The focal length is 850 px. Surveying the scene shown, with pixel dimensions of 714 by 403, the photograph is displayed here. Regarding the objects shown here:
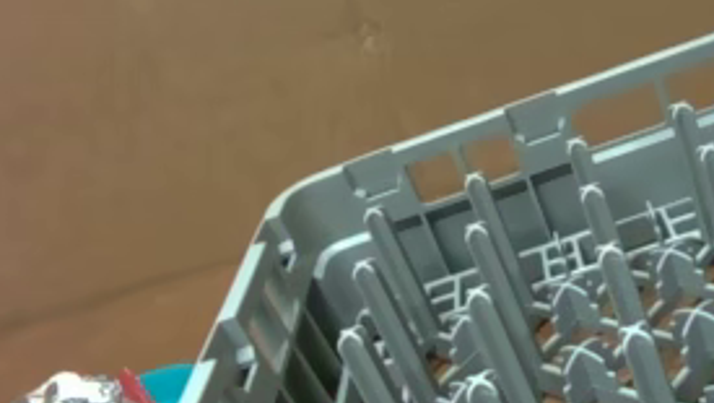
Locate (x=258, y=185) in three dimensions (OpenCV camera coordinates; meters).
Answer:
(-0.071, -0.012, 0.670)

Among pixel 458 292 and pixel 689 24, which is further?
pixel 689 24

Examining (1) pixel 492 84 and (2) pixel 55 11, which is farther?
(2) pixel 55 11

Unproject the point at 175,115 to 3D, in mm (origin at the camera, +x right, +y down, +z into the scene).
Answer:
(-130, -64, 658)

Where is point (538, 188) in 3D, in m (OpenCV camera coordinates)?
(0.099, -0.007, 0.452)

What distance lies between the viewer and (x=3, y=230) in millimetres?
733

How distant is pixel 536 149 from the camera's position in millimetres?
444

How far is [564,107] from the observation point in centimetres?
43.5

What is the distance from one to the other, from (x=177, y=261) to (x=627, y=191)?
39.8 centimetres

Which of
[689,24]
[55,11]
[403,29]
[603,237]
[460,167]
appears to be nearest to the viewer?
[603,237]

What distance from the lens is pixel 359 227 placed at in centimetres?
47.5

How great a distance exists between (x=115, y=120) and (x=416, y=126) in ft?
0.738

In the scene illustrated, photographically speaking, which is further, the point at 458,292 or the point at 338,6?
the point at 338,6

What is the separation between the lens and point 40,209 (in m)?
0.717

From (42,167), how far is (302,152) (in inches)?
8.00

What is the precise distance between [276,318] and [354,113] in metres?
0.250

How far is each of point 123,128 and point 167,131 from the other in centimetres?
3.3

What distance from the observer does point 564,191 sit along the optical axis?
17.61 inches

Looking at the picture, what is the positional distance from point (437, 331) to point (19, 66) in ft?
1.305

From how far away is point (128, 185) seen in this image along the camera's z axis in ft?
2.273

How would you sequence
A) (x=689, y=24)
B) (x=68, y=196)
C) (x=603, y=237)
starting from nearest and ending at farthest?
(x=603, y=237) → (x=689, y=24) → (x=68, y=196)

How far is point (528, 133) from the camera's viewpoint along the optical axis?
44.3cm

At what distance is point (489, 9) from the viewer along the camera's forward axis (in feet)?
1.880
